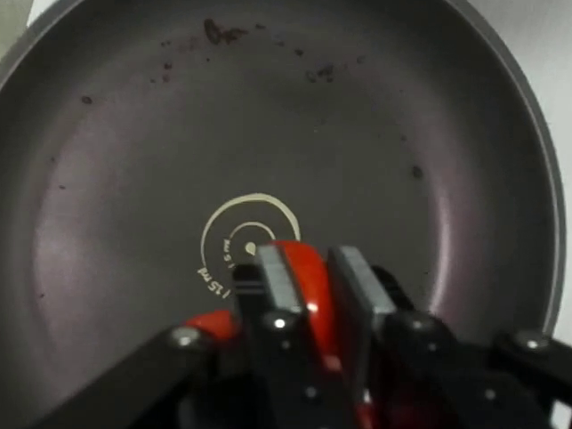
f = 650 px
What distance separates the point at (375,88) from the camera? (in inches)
Approx. 14.8 in.

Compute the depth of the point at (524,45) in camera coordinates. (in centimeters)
Approx. 41.4 cm.

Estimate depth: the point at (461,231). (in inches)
Approx. 15.7 in.

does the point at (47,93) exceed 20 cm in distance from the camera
Yep.

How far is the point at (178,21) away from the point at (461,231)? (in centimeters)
Approx. 20.2 cm.

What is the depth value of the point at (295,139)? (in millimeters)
Approx. 364 mm.

